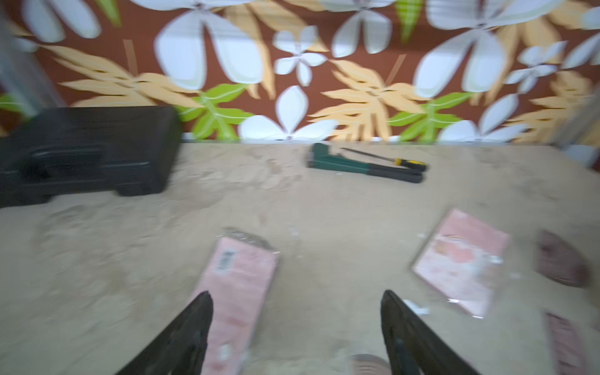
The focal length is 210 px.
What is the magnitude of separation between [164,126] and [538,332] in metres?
0.58

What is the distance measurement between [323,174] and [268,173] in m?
0.10

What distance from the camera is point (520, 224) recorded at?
0.35 meters

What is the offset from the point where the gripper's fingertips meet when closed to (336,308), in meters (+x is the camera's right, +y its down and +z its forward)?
(0.044, 0.083, 0.147)

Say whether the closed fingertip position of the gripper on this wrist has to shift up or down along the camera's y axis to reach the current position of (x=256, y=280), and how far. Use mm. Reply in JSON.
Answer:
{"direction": "down", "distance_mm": 56}

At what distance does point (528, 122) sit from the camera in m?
0.54

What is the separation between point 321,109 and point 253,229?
0.30m

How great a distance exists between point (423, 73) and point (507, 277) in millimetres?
369

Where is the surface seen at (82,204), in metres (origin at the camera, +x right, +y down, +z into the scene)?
(-0.329, 0.029, 0.320)

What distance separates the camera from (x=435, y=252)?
300mm

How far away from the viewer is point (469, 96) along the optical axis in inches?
18.92

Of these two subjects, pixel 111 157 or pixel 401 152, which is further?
pixel 401 152

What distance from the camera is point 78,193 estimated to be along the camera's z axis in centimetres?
33.4

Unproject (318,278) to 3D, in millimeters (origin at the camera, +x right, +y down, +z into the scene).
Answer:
(26, 111, 265)

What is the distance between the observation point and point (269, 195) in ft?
1.17

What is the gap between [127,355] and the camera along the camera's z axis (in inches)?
7.97

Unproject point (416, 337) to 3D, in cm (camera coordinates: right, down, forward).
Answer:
(3.8, 4.6, 6.8)

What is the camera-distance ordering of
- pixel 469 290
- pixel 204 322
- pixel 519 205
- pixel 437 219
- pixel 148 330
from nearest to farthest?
1. pixel 204 322
2. pixel 148 330
3. pixel 469 290
4. pixel 437 219
5. pixel 519 205

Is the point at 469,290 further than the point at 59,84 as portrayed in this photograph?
No

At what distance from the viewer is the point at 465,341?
227 mm

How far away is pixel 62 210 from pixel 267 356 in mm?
356

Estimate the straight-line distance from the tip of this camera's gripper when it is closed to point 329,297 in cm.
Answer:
17.6

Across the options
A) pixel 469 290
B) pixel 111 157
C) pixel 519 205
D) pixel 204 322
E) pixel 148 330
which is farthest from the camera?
pixel 519 205

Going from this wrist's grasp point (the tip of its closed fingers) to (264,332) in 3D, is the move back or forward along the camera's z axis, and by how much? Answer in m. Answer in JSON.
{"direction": "forward", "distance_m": 0.127}

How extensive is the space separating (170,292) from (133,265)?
0.07 metres

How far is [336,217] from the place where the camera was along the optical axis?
33.3 cm
